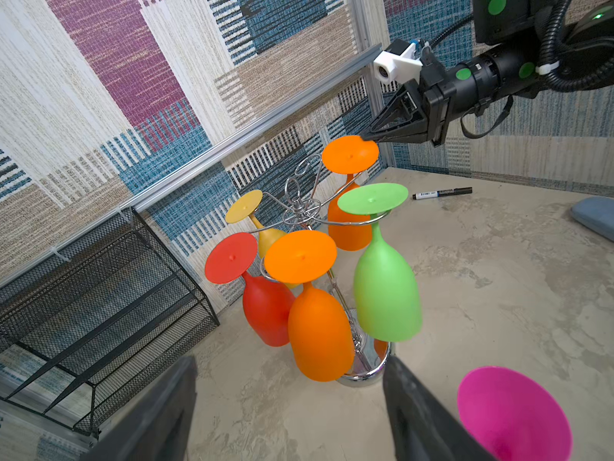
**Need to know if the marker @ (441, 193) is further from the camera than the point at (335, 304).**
Yes

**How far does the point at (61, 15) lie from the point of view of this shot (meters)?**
0.390 m

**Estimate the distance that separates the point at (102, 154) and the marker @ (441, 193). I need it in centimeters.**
83.1 cm

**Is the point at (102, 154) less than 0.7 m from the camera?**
Yes

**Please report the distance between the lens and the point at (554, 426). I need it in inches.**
10.1 in

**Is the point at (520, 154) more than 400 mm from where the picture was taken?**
Yes

